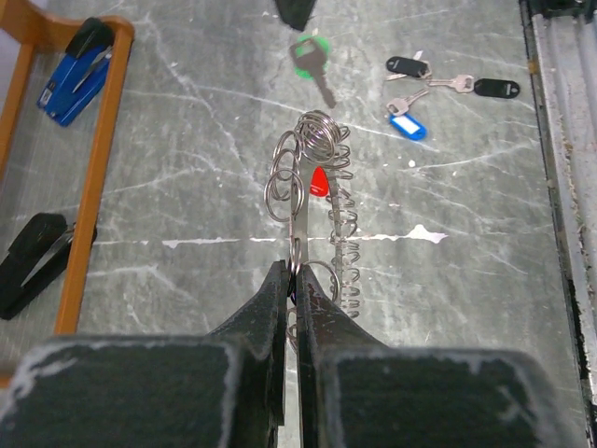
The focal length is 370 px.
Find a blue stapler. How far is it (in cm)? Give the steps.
Position in the image: (77, 78)
Edges: (55, 119), (107, 25)
Size in pixels = sqrt((107 - 55)**2 + (119 - 25)**2) = 107 px
Physical size ~ 15.1 cm
Depth = focal length * physical size / size in pixels = 370 * 15.1 / 107 = 52.2 cm
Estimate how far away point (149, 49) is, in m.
0.535
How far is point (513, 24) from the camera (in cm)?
42.8
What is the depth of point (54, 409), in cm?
3.0
